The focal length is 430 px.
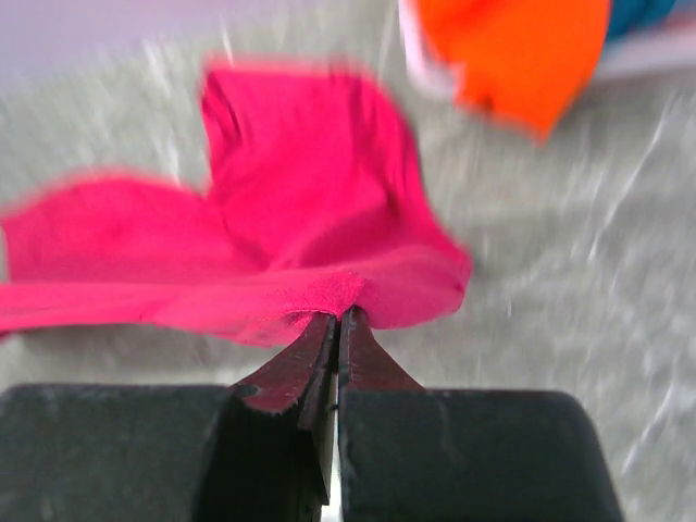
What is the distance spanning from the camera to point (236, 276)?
1.538 ft

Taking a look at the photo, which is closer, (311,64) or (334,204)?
(334,204)

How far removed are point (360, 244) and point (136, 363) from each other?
0.959ft

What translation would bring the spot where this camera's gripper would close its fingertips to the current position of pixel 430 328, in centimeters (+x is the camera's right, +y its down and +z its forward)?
(7.6, 4.9, 26.5)

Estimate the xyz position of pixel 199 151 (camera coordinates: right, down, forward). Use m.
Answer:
(-0.198, -0.135, 0.537)

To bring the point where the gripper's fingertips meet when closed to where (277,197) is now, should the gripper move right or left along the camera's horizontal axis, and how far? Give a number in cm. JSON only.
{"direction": "left", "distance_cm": 8.4}

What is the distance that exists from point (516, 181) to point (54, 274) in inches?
22.35

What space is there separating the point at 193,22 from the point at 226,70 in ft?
0.313

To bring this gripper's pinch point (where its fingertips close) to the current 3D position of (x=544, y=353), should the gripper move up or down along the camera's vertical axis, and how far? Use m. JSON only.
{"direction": "down", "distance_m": 0.067}

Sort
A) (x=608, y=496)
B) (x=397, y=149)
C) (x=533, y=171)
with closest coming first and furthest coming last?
(x=608, y=496) < (x=533, y=171) < (x=397, y=149)

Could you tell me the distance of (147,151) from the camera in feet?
1.833

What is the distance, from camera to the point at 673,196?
388 millimetres

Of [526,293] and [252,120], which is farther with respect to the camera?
[252,120]

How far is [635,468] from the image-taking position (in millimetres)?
346

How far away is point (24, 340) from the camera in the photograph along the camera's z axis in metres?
0.535

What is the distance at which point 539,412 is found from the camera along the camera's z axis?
33 mm

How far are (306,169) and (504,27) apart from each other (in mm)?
245

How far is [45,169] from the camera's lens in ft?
1.967

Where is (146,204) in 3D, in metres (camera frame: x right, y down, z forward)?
(-0.262, -0.067, 0.529)

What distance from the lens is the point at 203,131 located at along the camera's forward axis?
1.782ft

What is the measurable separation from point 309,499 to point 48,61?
2.594 feet

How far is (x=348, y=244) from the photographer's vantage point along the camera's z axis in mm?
447

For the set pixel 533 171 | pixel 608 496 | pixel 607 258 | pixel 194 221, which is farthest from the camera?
pixel 194 221

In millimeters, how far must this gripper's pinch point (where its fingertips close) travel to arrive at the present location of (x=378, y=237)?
300

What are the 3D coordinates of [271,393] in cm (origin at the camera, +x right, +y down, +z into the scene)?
(-1.5, 2.3, 7.4)

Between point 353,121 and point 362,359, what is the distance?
426 mm
